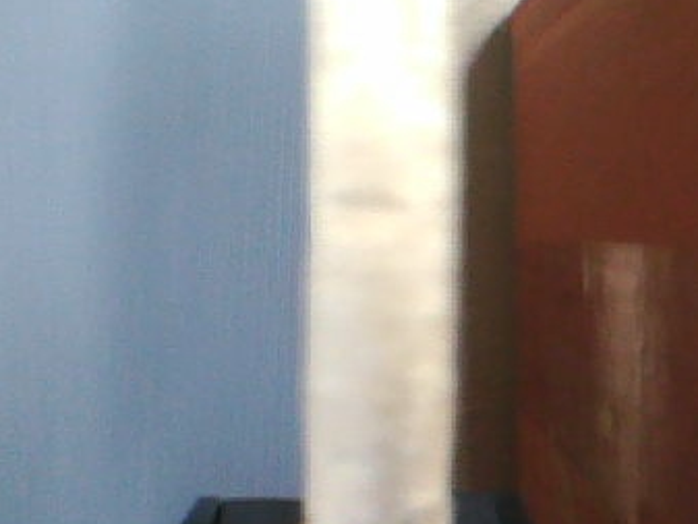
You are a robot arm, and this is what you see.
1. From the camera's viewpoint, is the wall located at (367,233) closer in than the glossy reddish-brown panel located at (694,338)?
yep
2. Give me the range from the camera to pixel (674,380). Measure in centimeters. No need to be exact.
around 13 centimeters
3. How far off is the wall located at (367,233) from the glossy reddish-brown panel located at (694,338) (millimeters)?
around 66 millimeters
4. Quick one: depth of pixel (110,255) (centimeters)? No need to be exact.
around 36 centimeters
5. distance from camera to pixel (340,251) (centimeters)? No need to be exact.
around 8 centimeters
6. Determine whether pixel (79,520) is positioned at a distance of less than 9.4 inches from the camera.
nope
